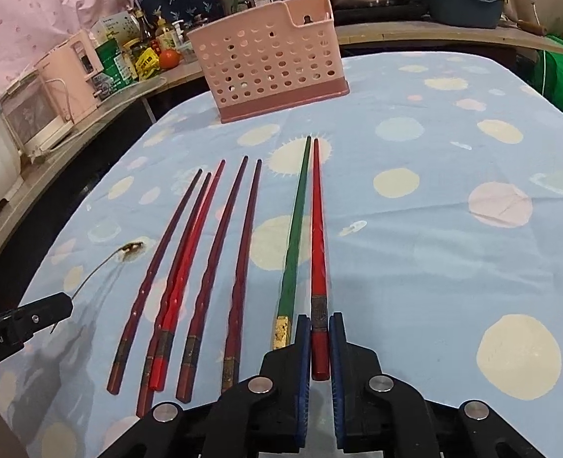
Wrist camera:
Question: I need to know if the spot at [314, 44] is closer than 60 cm to the camera.
[A] Yes
[B] No
Answer: A

Question: From the camera's point of view, is the spot at [509, 55] more than 100 cm away?
[A] No
[B] Yes
Answer: A

Question: which one is more distant the spot at [550, 388] or the spot at [128, 234]
[A] the spot at [128, 234]
[B] the spot at [550, 388]
Answer: A

Question: Let me know the depth of the spot at [190, 387].
[A] 31 cm
[B] 15 cm
Answer: B

Question: Work out how far the spot at [406, 2] is from the camera's viewpoint.
[A] 33 cm
[B] 65 cm
Answer: B

